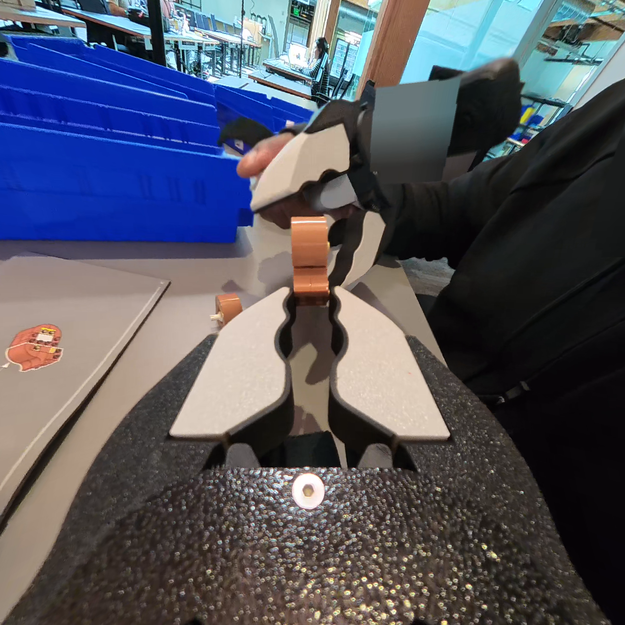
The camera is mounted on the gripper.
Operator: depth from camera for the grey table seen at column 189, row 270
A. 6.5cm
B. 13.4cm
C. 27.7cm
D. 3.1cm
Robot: C.
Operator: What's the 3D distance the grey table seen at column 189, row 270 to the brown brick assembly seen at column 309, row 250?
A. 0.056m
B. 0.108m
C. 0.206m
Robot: C.
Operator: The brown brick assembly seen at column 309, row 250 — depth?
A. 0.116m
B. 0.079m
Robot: A.
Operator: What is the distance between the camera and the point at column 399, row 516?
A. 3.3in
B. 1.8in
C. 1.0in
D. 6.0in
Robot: B.
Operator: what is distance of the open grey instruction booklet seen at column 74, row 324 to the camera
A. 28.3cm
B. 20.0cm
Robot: B.
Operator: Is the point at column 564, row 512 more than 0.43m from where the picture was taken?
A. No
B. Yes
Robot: A.
